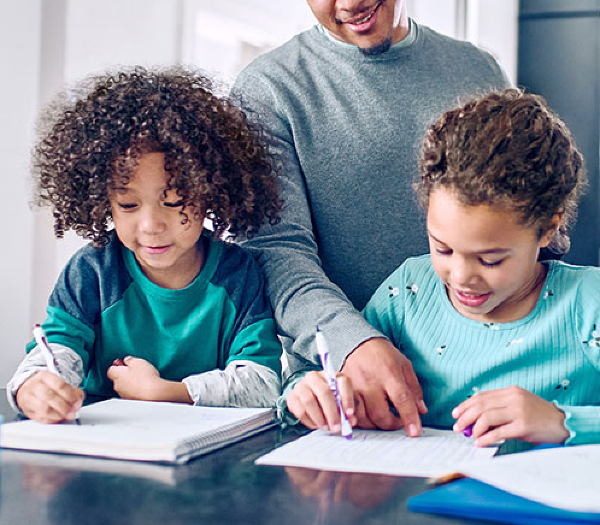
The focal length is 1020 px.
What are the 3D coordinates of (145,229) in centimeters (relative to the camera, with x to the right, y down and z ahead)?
(-20, -4, 133)

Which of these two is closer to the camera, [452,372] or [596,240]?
[452,372]

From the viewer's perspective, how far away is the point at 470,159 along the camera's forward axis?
1247 millimetres

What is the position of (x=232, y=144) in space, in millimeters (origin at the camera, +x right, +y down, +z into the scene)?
(-97, -169, 1444)

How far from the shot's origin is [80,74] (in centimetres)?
320

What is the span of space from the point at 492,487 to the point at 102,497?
322 millimetres

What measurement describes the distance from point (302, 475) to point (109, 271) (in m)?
0.58

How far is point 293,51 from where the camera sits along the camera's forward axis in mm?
1649

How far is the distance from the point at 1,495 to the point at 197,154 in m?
0.65

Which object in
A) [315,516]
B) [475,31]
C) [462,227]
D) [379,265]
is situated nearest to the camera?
[315,516]

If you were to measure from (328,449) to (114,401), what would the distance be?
1.12 feet

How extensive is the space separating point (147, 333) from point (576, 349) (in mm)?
573

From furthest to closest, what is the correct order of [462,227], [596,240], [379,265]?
[596,240] > [379,265] > [462,227]

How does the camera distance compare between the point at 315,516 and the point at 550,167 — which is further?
the point at 550,167

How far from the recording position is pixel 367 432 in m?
1.18

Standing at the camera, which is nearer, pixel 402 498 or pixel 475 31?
pixel 402 498

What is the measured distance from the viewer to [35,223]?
294 cm

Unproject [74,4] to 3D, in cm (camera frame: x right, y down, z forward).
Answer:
(-70, -80, 310)

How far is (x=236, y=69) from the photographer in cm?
449

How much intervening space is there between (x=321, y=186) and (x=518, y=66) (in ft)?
10.1

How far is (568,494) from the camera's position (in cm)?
79

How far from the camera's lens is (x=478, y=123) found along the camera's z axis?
1.28 m

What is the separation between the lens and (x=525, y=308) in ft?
4.38
